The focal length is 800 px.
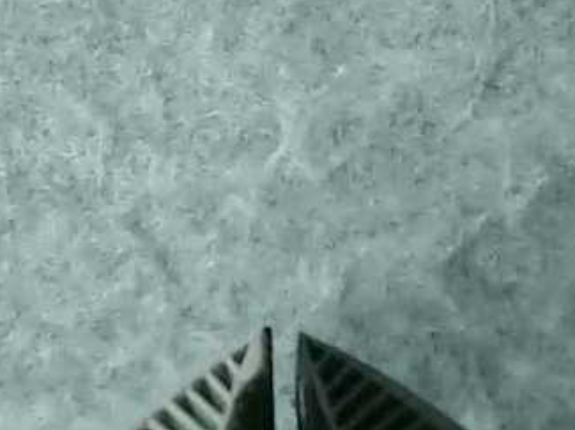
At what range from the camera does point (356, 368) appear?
0.386 feet

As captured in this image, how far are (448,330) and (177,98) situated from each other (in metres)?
0.09

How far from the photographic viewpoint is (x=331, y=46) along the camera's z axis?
19.1 centimetres

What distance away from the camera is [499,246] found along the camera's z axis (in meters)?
0.17

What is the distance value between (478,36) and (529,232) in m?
0.05

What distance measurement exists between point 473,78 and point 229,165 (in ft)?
0.20

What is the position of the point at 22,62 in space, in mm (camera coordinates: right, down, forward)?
(-66, -38, 208)

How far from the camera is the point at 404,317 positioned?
0.16 meters

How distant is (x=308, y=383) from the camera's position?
0.12 metres

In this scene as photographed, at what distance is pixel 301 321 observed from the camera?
168 millimetres

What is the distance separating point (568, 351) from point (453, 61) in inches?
2.81

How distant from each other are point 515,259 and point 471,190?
18mm

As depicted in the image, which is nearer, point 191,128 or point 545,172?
point 545,172

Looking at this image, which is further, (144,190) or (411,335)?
(144,190)

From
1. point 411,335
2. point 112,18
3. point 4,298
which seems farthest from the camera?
point 112,18

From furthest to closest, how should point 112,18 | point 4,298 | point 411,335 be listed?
point 112,18 → point 4,298 → point 411,335

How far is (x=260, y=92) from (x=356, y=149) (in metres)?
0.03

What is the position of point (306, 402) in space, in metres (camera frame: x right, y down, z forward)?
(0.003, 0.028, 0.118)

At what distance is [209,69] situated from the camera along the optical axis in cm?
19.6

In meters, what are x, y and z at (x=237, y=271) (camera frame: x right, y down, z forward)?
(-0.011, 0.012, 0.175)

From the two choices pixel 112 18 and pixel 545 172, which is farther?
pixel 112 18

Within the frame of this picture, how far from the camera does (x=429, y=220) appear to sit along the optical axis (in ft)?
0.56

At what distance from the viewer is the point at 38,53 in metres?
0.21
